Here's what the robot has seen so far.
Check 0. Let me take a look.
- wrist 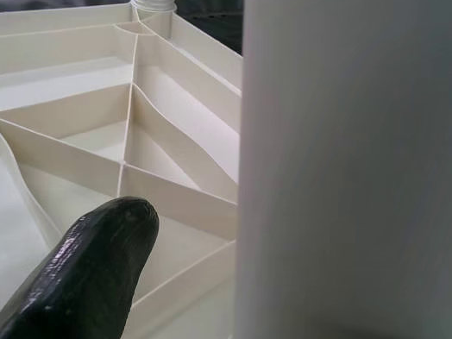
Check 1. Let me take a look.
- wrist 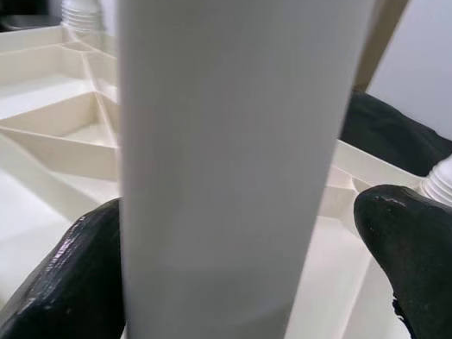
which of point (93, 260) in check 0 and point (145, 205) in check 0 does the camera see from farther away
point (145, 205) in check 0
